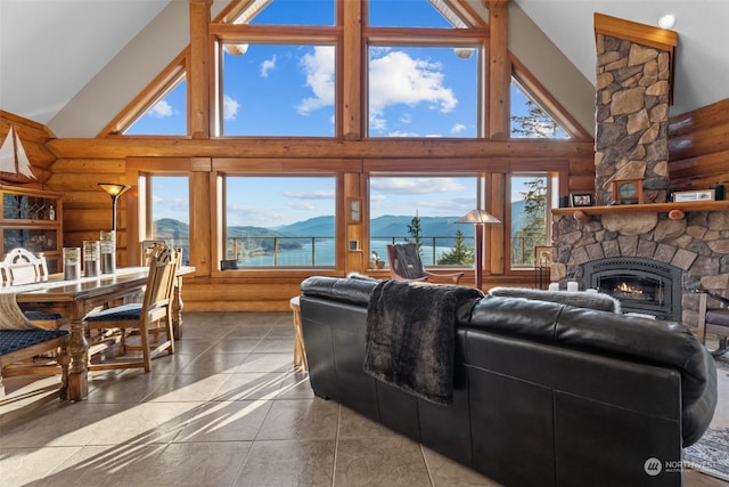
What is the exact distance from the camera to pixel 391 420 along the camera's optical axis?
81.3 inches

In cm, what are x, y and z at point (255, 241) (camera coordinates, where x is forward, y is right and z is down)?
(609, -187, -4)

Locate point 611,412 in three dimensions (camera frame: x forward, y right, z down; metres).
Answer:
(1.22, 0.85, 0.58)

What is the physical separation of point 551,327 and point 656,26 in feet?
15.9

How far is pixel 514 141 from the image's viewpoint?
5379 mm

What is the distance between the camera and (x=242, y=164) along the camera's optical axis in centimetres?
532

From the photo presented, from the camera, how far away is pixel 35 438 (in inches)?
81.4

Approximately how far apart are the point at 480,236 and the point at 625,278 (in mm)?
2002

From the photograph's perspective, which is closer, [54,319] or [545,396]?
[545,396]

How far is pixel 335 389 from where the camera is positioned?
239 centimetres

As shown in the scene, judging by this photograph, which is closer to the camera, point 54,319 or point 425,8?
point 54,319

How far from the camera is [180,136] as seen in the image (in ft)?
17.5

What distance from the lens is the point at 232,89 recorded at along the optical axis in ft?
18.3

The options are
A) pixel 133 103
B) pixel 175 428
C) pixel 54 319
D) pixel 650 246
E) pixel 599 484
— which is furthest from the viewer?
pixel 133 103

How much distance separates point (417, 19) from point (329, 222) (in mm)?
3479

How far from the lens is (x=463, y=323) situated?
1.62m

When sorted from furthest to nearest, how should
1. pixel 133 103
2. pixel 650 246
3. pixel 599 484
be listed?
pixel 133 103 → pixel 650 246 → pixel 599 484

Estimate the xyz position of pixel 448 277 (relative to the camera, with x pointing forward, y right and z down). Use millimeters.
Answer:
(4758, 1124, 459)

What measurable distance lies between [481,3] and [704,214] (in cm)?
419

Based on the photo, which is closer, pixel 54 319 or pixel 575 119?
pixel 54 319

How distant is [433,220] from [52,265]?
5670mm

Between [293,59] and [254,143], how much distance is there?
1582mm

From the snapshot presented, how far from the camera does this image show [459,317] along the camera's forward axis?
5.35 ft
